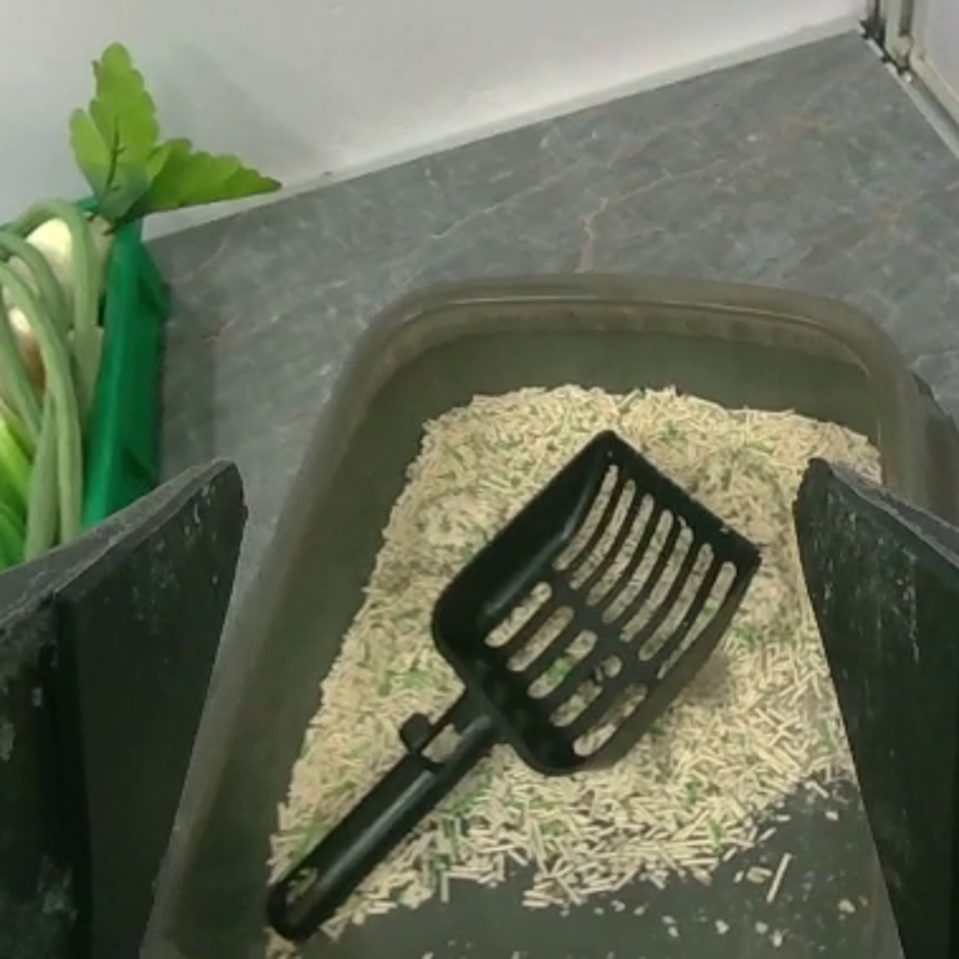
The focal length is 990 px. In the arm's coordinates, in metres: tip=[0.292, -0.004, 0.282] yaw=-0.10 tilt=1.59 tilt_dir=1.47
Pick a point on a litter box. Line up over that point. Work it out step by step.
Litter box: pixel (732, 345)
Where the gripper would land: (689, 894)
Offset right in the picture ~ 0.046 m
Offset up in the picture ~ 0.194 m
Picture right, in the arm's axes = (cos(yaw), sin(yaw)) = (cos(-0.10), sin(-0.10)) = (0.995, -0.100)
Picture up, in the arm's axes = (-sin(yaw), cos(yaw)) = (0.100, 0.995)
Move = offset right * picture right + offset up * picture up = 0.046 * (0.995, -0.100) + 0.194 * (0.100, 0.995) = (0.065, 0.188) m
Goal = tip + move = (0.292, -0.004) + (0.065, 0.188) = (0.357, 0.184) m
Distance to move = sqrt(0.065**2 + 0.188**2) = 0.199 m
Lined up to begin with (within 0.02 m)? 0.199 >= 0.02, so no
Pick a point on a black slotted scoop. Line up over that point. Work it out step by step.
Black slotted scoop: pixel (580, 618)
Where the gripper would land: (689, 894)
Offset right in the picture ~ -0.031 m
Offset up in the picture ~ 0.101 m
Picture right, in the arm's axes = (cos(yaw), sin(yaw)) = (cos(-0.10), sin(-0.10)) = (0.995, -0.100)
Picture up, in the arm's axes = (-sin(yaw), cos(yaw)) = (0.100, 0.995)
Move = offset right * picture right + offset up * picture up = -0.031 * (0.995, -0.100) + 0.101 * (0.100, 0.995) = (-0.021, 0.104) m
Goal = tip + move = (0.292, -0.004) + (-0.021, 0.104) = (0.271, 0.100) m
Distance to move = sqrt((-0.021)**2 + 0.104**2) = 0.106 m
Lined up to begin with (within 0.02 m)? 0.106 >= 0.02, so no
